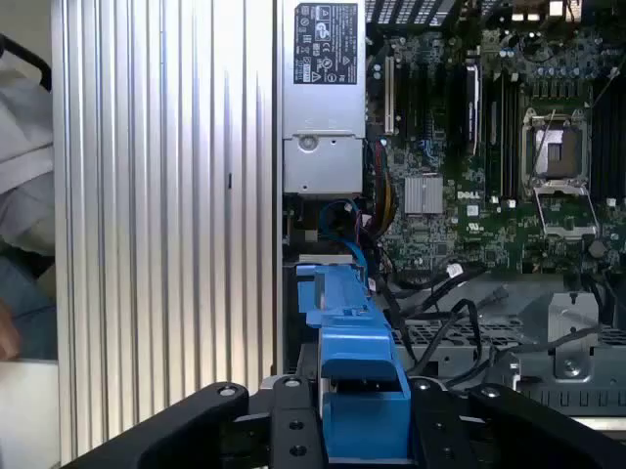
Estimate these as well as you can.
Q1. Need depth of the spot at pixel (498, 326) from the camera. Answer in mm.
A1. 451 millimetres.

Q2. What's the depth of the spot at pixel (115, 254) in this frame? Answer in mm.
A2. 486 millimetres.

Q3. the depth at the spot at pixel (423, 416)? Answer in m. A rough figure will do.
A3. 0.10 metres.

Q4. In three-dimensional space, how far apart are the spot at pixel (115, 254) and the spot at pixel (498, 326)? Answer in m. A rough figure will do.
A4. 0.48 metres.

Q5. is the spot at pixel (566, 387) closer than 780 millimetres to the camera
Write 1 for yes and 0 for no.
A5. 1

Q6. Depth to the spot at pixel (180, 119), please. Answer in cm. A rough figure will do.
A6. 48 centimetres.

